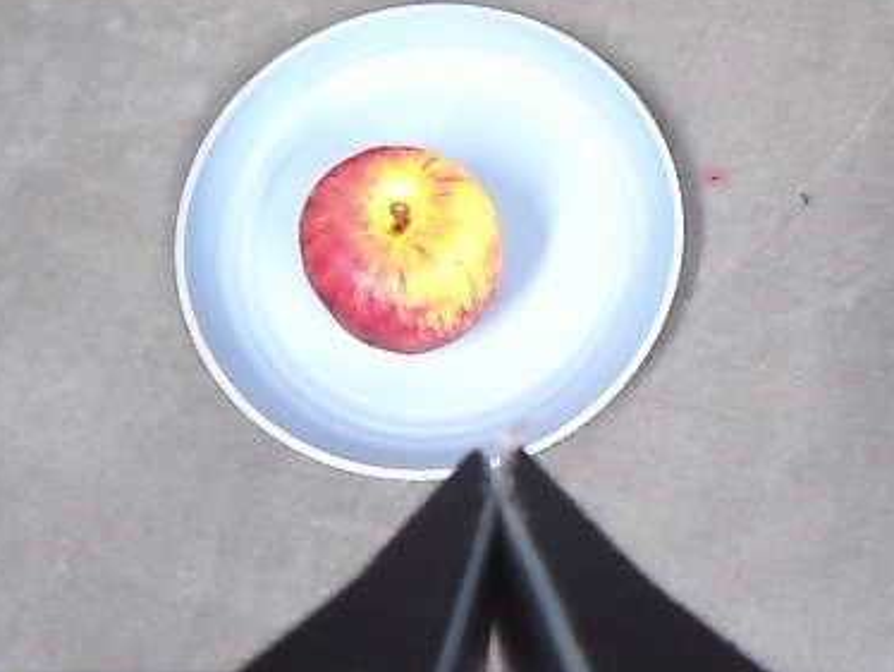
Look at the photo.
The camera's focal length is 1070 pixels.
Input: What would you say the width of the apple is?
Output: ~0.068 m
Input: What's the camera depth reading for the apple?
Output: ~0.371 m
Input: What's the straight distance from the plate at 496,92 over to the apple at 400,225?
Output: ~0.114 m
